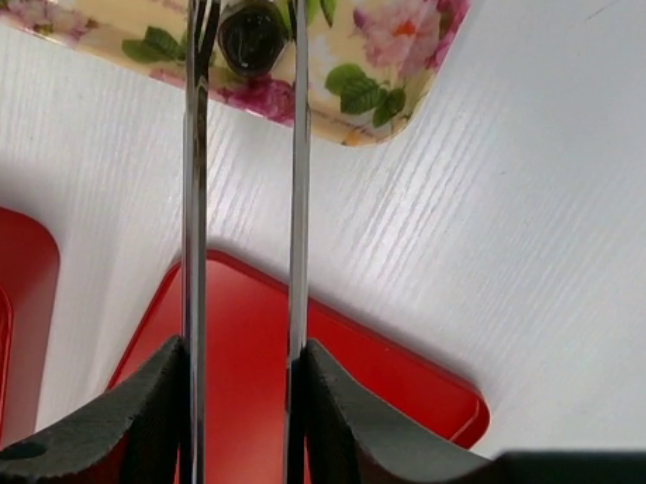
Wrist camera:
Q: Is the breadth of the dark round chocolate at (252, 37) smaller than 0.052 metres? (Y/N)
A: Y
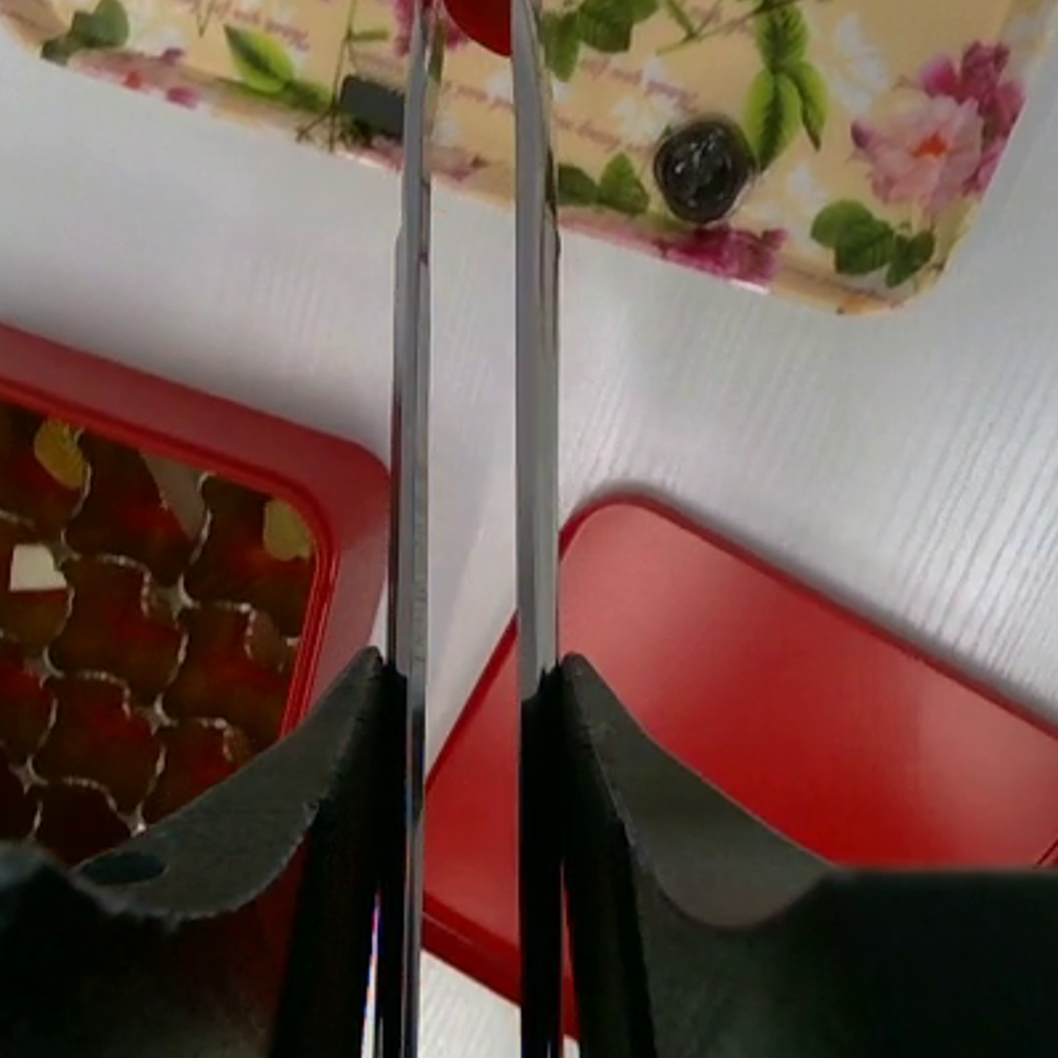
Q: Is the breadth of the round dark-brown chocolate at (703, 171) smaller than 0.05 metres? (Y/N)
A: Y
